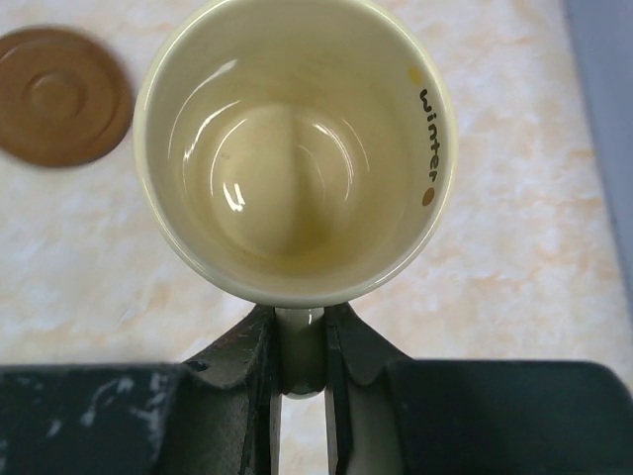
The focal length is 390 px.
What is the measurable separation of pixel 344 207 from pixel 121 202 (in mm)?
223

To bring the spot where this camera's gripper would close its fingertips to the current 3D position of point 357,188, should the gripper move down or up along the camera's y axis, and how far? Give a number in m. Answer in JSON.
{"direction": "up", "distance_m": 0.038}

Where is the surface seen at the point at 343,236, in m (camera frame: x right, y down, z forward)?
(0.009, -0.002, 0.131)

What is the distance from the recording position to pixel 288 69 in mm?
119

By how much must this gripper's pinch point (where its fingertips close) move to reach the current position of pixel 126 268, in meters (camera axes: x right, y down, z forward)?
(-0.137, 0.001, 0.136)

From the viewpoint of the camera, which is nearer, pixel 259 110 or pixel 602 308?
pixel 259 110

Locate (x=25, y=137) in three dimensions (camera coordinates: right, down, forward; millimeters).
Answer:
(-209, -75, 276)

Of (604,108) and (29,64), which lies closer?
(29,64)

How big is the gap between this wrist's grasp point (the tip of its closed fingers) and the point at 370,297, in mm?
181

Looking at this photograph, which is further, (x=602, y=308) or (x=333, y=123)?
(x=602, y=308)

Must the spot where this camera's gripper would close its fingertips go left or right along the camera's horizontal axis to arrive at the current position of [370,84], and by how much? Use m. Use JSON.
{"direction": "right", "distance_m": 0.020}

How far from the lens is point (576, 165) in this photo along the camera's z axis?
0.387 metres

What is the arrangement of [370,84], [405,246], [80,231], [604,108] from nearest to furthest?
[405,246]
[370,84]
[80,231]
[604,108]

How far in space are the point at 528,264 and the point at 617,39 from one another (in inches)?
10.46

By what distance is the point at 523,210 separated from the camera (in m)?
0.366

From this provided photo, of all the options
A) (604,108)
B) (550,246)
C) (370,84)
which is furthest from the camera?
(604,108)

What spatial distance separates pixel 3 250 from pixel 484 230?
0.384 meters

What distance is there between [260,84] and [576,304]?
1.223 feet

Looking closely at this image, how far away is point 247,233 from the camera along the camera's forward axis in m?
0.127

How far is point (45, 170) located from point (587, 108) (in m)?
0.506

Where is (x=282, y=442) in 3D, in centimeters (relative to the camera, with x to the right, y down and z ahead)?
(-2.6, 15.2, 29.1)

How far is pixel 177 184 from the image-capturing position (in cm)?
10.5

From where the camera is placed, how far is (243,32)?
4.12 inches

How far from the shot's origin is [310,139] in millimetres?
134

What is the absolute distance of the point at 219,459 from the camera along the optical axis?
0.047 metres

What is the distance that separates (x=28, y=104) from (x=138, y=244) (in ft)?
0.423

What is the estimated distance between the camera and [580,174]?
0.386 metres
